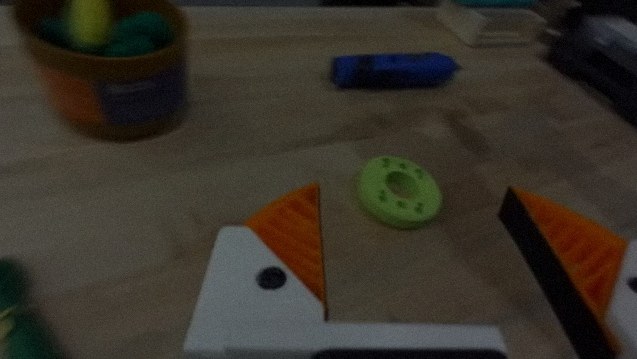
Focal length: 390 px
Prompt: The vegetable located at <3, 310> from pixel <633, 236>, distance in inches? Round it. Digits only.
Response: 25

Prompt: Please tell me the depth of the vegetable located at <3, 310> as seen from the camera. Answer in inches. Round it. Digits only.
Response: 9

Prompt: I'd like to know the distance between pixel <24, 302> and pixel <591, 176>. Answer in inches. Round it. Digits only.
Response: 26

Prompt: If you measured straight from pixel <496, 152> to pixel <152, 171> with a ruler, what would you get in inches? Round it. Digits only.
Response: 17

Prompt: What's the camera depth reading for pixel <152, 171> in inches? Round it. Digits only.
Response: 14

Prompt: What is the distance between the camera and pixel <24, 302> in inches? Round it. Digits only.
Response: 10

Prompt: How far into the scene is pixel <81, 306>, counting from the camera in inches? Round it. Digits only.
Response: 11

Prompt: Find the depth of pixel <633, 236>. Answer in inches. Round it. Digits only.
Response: 19

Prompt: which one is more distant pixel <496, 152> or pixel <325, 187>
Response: pixel <496, 152>

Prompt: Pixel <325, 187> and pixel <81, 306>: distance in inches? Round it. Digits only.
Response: 9

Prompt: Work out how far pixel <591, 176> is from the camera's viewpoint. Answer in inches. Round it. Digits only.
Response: 22

